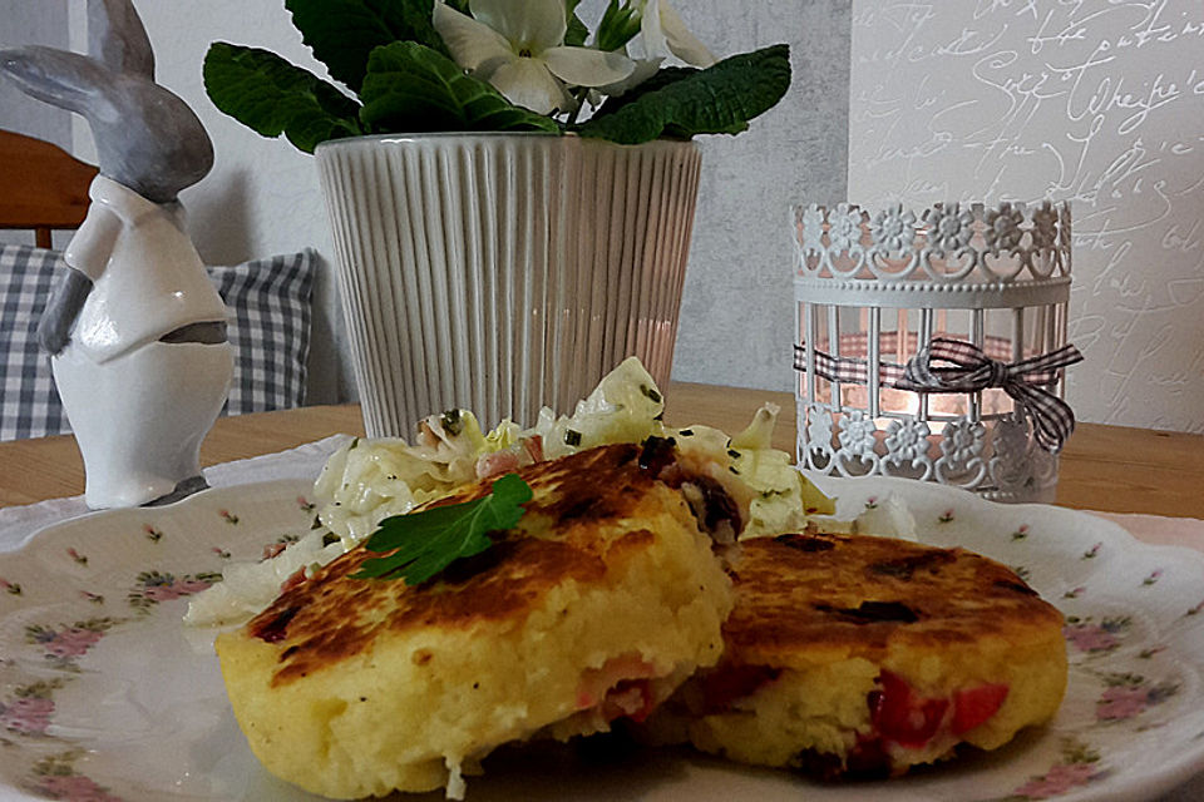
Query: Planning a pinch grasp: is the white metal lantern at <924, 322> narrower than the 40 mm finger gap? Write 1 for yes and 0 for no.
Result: 0
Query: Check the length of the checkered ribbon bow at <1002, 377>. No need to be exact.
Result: 48 mm
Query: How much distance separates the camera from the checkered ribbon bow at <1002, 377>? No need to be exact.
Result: 476 mm
